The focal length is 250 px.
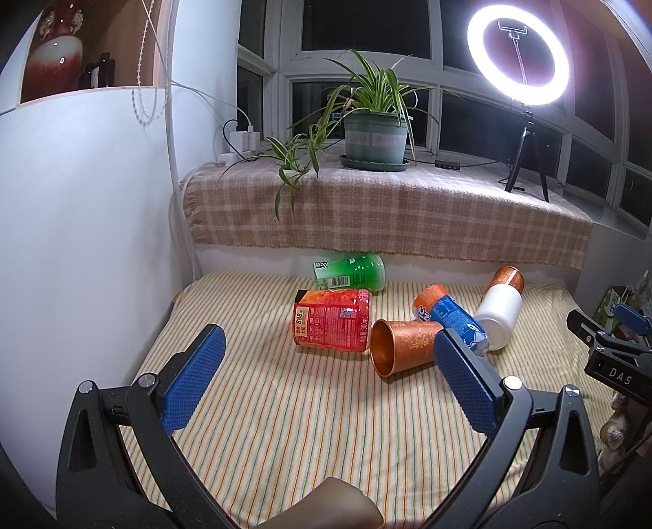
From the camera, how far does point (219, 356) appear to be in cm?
9.7

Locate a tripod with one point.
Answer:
[527,127]

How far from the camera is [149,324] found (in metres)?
0.378

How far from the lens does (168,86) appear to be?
0.332 metres

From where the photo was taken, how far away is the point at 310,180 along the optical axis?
413mm

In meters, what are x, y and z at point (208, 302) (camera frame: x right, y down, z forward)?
(-0.222, 0.083, 0.432)

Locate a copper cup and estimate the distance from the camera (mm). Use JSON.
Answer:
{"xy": [404, 344], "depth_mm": 274}

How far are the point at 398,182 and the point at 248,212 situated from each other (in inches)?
10.82

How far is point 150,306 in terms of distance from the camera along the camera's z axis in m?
0.385

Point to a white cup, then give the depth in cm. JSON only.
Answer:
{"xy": [499, 313], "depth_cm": 29.5}

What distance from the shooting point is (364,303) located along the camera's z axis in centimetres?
31.4

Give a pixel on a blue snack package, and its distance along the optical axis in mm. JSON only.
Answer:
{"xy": [448, 318], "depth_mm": 317}

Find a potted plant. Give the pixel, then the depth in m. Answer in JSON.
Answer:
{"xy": [375, 134], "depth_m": 0.449}

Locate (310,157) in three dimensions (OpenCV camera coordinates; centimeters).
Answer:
(-2.4, -15.7, 36.5)

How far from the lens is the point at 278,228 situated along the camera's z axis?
0.455 m

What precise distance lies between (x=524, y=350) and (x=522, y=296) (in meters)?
0.180

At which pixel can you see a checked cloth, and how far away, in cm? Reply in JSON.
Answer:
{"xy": [387, 216], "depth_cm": 42.7}

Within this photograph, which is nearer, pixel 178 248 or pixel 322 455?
pixel 322 455

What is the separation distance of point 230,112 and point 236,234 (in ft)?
1.331

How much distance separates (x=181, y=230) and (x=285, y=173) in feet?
0.890

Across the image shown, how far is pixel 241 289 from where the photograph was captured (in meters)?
0.468

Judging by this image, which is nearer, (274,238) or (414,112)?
(274,238)
